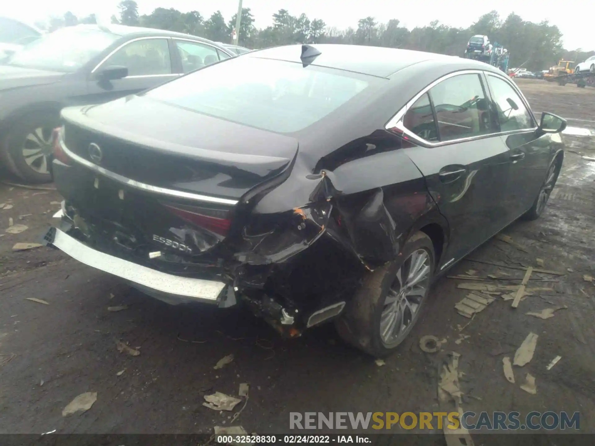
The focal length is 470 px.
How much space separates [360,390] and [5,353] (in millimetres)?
2057

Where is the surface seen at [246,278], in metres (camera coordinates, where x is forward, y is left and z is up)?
(2.13, 0.23, -0.25)

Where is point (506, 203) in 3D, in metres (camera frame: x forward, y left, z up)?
(4.09, -1.82, 0.17)

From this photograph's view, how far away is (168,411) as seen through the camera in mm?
2391

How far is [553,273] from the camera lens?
4.30 m

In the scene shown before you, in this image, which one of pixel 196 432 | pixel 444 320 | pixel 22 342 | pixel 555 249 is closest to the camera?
pixel 196 432

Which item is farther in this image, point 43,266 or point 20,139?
point 20,139

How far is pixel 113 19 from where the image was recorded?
1380 inches

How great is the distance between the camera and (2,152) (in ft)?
16.5

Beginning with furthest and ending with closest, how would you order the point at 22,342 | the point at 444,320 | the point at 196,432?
1. the point at 444,320
2. the point at 22,342
3. the point at 196,432

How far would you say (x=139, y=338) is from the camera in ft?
9.53

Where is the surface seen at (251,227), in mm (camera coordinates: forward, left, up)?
(2123, 207, -19)

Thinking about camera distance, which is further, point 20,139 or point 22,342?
point 20,139

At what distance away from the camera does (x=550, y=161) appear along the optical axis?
4980 mm

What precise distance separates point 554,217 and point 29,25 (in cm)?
1117

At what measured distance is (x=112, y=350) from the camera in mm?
2785

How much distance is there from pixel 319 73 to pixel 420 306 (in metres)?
1.71

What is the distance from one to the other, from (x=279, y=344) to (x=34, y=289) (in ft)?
5.99

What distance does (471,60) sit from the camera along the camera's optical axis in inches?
143

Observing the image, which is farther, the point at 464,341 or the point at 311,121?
the point at 464,341

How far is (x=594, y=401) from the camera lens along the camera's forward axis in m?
2.76

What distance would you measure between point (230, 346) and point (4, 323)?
1448 millimetres

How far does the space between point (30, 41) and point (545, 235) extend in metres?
8.57
